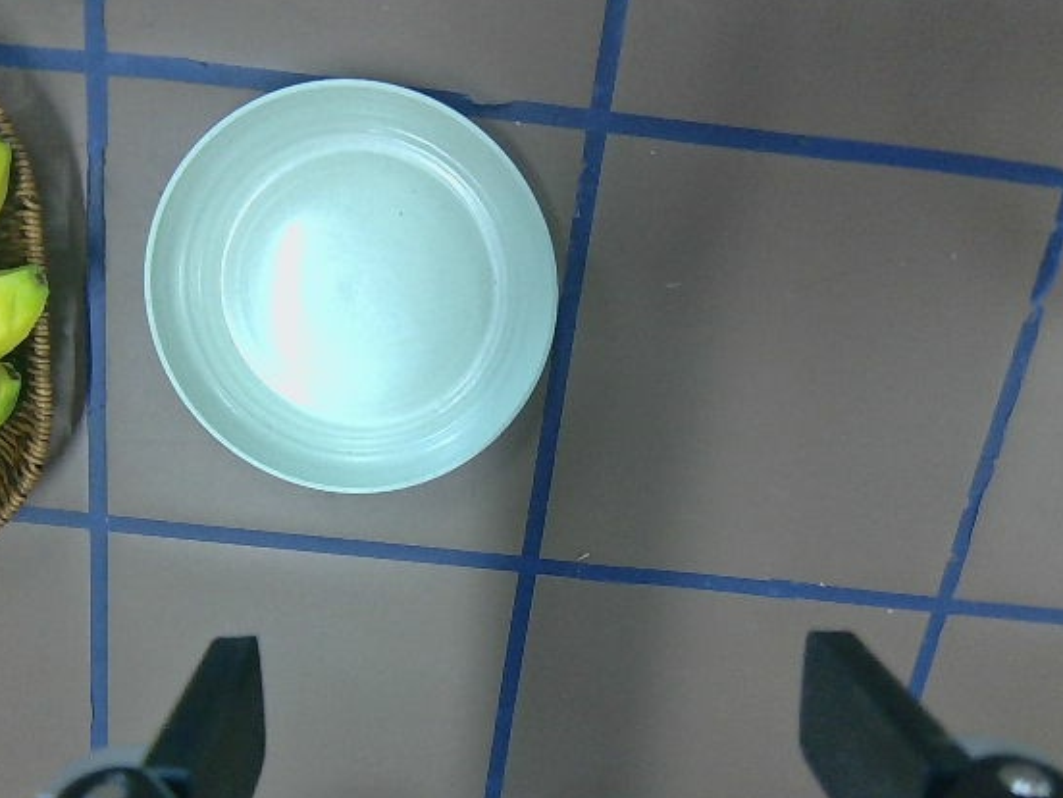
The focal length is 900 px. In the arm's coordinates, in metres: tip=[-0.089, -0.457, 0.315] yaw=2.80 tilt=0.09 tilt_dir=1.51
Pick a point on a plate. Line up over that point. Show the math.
Plate: at (355, 272)
Where the gripper would land: (486, 334)
Gap right in the picture ≈ -0.064 m
Gap up in the picture ≈ 0.031 m
Picture right, in the arm's axes = (cos(yaw), sin(yaw)) = (cos(2.80), sin(2.80)) = (-0.942, 0.335)
Picture up, in the arm's axes = (-sin(yaw), cos(yaw)) = (-0.335, -0.942)
Move = gap right * picture right + gap up * picture up = -0.064 * (-0.942, 0.335) + 0.031 * (-0.335, -0.942) = (0.050, -0.051) m
Goal = tip + move = (-0.089, -0.457) + (0.050, -0.051) = (-0.039, -0.508) m
Length of the move = sqrt(0.050^2 + (-0.051)^2) = 0.071 m
Lined up before moving (within 0.02 m)? 0.071 >= 0.02, so no
